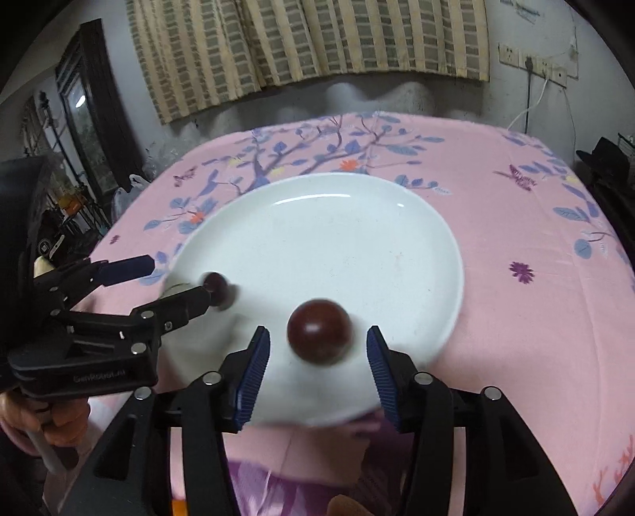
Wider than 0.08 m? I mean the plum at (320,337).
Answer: no
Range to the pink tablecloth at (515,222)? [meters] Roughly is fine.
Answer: 0.20 m or so.
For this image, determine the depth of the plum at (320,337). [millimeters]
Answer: Roughly 137 mm.
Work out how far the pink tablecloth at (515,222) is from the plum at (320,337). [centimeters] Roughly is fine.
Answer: Best guess: 24 cm.
